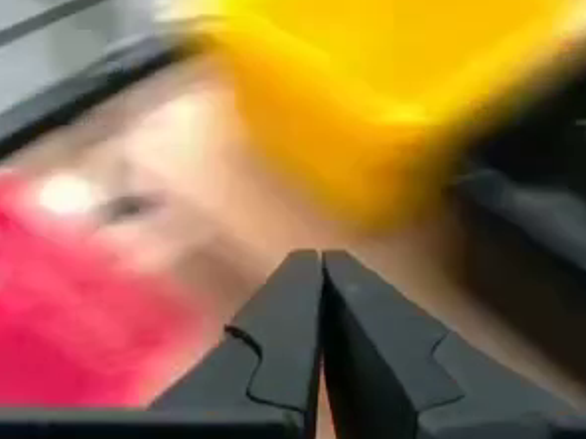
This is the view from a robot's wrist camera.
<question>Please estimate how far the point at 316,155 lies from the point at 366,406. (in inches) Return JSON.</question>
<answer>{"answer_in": 6.8}</answer>
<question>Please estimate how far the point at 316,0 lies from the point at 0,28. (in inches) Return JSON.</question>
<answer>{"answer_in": 69.3}</answer>
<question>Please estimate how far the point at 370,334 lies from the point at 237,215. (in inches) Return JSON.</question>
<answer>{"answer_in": 7.8}</answer>
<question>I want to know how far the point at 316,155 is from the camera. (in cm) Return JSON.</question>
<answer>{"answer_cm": 24.5}</answer>
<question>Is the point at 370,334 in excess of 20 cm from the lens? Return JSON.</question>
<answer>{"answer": false}</answer>
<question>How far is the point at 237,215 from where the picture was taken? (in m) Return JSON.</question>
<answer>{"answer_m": 0.270}</answer>
